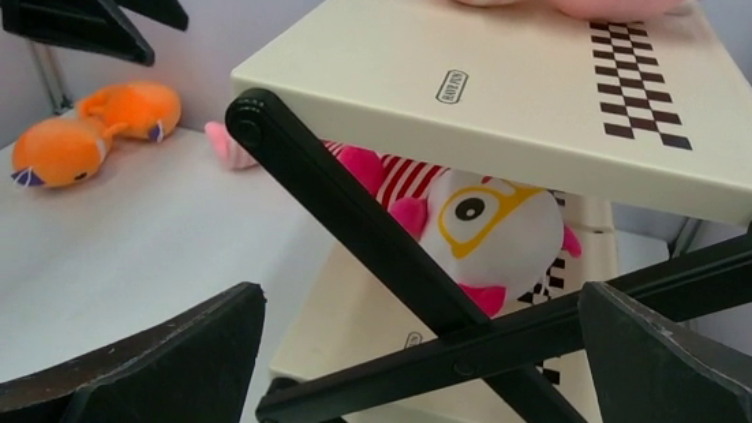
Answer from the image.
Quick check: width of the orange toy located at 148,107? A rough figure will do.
About 9 cm

